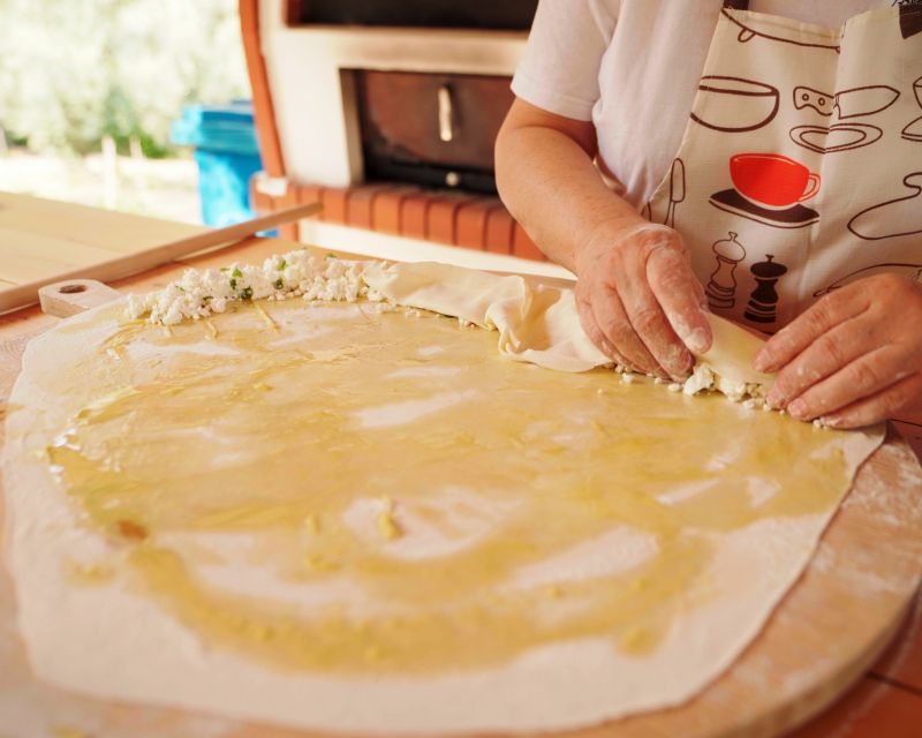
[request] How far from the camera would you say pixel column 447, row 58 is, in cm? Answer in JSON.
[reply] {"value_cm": 375.3}
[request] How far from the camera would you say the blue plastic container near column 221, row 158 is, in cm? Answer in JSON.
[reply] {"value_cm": 470.8}
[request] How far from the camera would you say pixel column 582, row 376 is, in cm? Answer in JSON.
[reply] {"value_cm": 190.9}
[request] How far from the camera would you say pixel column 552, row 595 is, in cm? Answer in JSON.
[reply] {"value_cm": 145.9}
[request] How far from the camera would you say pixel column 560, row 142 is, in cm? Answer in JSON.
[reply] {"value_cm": 219.5}
